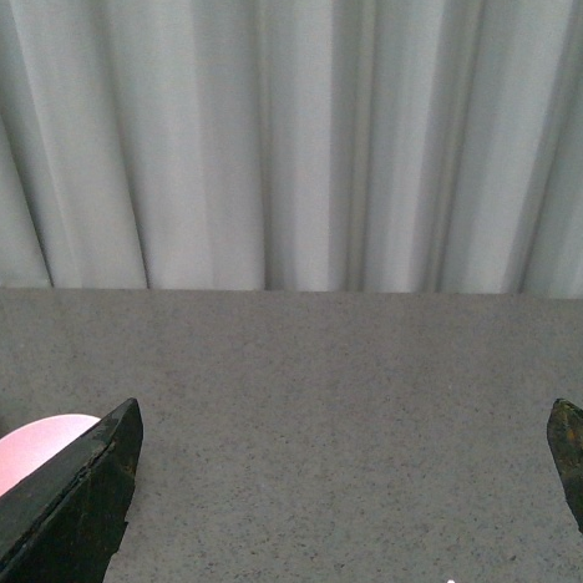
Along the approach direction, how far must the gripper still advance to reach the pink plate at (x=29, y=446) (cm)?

22.9

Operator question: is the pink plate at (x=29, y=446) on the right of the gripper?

Nope

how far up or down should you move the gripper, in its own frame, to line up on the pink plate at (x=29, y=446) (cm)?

25.4 down

